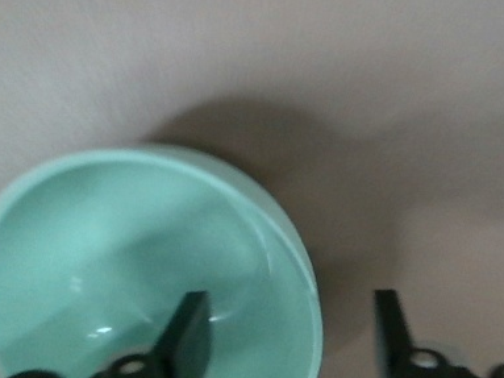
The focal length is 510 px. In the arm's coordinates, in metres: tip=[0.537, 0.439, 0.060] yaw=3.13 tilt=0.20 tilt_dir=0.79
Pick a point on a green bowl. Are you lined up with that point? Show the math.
Green bowl: at (99, 269)
Going straight down, the gripper lands at: (304, 273)
Offset right in the picture ≈ -0.086 m
Offset up in the picture ≈ -0.008 m
Picture right, in the arm's axes = (cos(yaw), sin(yaw)) = (cos(3.13), sin(3.13)) = (-1.000, 0.012)
Picture up, in the arm's axes = (-sin(yaw), cos(yaw)) = (-0.012, -1.000)
Move = offset right × picture right + offset up × picture up = -0.086 × (-1.000, 0.012) + (-0.008) × (-0.012, -1.000) = (0.086, 0.007) m
New position = tip + move = (0.537, 0.439) + (0.086, 0.007) = (0.623, 0.446) m
Distance to move = √(0.086² + 0.007²) = 0.086 m
Lined up (within 0.02 m)? 0.086 ≥ 0.02, so no
